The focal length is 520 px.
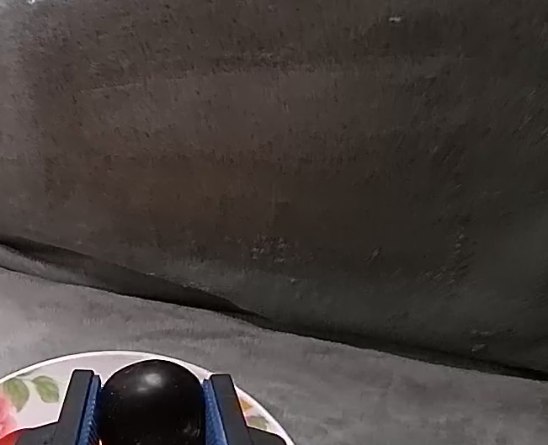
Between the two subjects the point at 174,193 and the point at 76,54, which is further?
the point at 174,193

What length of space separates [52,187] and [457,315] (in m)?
0.204

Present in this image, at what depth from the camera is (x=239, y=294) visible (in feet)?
0.852

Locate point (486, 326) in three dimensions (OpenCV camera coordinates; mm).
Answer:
(100, 45, 222)

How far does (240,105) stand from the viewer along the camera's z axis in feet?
0.625

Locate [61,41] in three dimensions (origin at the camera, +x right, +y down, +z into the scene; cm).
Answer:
(-8.1, -7.5, 18.7)

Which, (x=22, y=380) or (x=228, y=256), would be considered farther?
(x=228, y=256)

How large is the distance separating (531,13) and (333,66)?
0.234 ft

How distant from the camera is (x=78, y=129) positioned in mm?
213

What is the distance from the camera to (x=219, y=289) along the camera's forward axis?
0.858 feet

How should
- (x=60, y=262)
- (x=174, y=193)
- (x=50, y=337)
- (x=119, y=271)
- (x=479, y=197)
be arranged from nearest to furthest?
(x=479, y=197)
(x=174, y=193)
(x=50, y=337)
(x=119, y=271)
(x=60, y=262)

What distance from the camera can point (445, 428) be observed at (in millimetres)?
209

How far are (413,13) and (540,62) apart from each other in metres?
0.045

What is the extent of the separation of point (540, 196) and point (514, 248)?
26 mm

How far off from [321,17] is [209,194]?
0.305ft

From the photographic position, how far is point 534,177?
0.173 m

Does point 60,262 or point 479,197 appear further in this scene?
point 60,262

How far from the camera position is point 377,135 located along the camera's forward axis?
7.25 inches

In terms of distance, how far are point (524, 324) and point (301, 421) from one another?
0.111m

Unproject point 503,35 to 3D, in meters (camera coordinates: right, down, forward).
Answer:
(0.076, -0.059, 0.148)

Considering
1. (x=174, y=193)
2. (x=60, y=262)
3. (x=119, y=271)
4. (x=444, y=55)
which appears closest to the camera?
(x=444, y=55)

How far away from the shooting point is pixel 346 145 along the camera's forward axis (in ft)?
0.626

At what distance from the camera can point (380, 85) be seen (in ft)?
0.565
